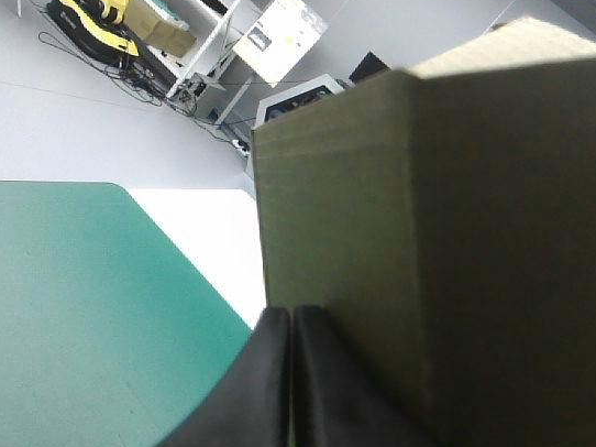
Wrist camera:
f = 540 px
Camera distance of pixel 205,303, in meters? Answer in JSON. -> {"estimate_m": 0.898}
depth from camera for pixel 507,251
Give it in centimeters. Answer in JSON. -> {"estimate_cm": 7.4}
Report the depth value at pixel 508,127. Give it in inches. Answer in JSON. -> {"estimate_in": 2.8}
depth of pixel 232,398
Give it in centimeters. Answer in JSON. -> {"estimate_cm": 8.1}
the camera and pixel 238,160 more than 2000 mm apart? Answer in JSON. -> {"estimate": true}
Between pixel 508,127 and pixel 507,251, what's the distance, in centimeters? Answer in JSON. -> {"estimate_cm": 1.7}
